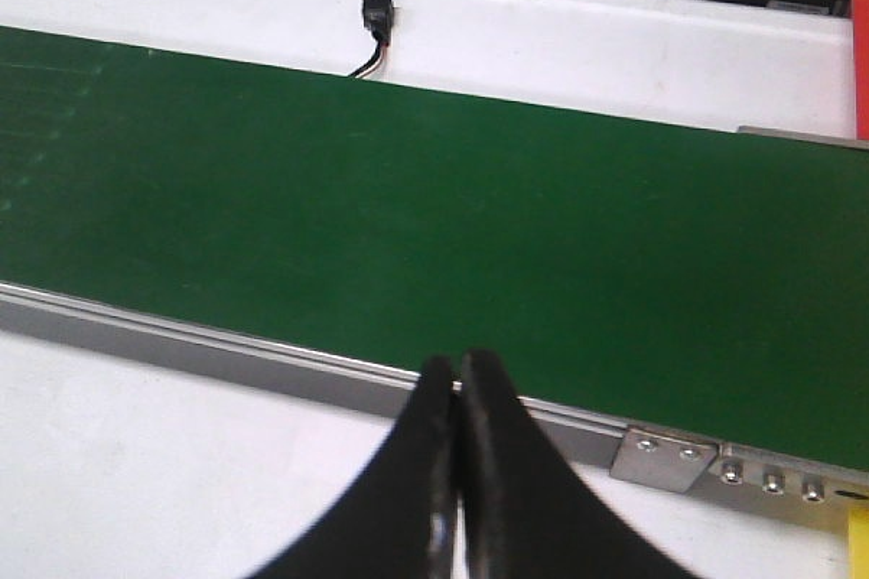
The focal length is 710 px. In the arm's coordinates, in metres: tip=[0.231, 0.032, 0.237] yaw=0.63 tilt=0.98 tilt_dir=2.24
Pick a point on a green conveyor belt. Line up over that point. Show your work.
Green conveyor belt: pixel (713, 283)
Going straight down, the gripper lands at: (506, 577)
Gap right in the picture ≈ 0.091 m
Gap up in the picture ≈ 0.107 m
Picture right, in the arm's axes = (cos(yaw), sin(yaw)) = (cos(0.63), sin(0.63)) = (0.808, 0.589)
Picture up, in the arm's axes = (-sin(yaw), cos(yaw)) = (-0.589, 0.808)
Move = gap right × picture right + gap up × picture up = 0.091 × (0.808, 0.589) + 0.107 × (-0.589, 0.808) = (0.011, 0.140) m
Target = tip + move = (0.231, 0.032) + (0.011, 0.140) = (0.242, 0.172) m
Distance to move = √(0.011² + 0.140²) = 0.140 m
Lined up before moving (within 0.02 m)? 0.140 ≥ 0.02, so no
